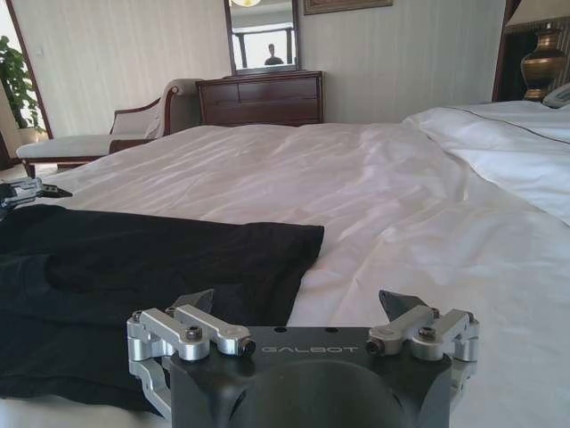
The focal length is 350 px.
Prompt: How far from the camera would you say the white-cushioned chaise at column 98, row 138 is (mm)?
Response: approximately 3701mm

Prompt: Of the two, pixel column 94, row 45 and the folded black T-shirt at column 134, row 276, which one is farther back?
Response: pixel column 94, row 45

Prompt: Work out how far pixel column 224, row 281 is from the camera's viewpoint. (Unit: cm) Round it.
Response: approximately 42cm

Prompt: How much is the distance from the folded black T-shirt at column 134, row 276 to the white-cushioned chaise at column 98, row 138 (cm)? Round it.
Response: approximately 382cm

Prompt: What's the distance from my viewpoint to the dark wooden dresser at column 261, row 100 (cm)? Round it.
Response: approximately 316cm

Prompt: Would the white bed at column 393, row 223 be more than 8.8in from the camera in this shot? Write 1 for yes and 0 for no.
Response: 1

